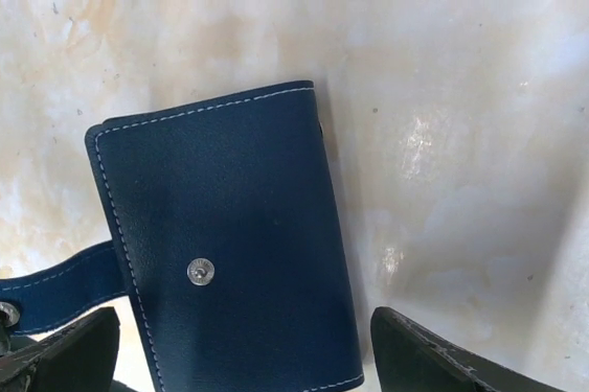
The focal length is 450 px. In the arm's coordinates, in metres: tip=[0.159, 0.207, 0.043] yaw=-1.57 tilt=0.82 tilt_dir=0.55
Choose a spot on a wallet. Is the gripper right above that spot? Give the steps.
Wallet: pixel (224, 256)
Spot straight below the gripper: (246, 315)
Gap right in the picture ≈ -0.007 m
Gap up in the picture ≈ 0.019 m
Picture right, in the arm's axes = (cos(yaw), sin(yaw)) = (cos(-1.57), sin(-1.57)) = (0.001, -1.000)
Picture up, in the arm's axes = (-sin(yaw), cos(yaw)) = (1.000, 0.001)
Move = gap right × picture right + gap up × picture up = -0.007 × (0.001, -1.000) + 0.019 × (1.000, 0.001) = (0.019, 0.007) m
Goal = tip + move = (0.159, 0.207) + (0.019, 0.007) = (0.178, 0.214) m
Length of the move = √(0.019² + 0.007²) = 0.02025 m
Lined up (within 0.02 m)? 0.02025 ≥ 0.02, so no
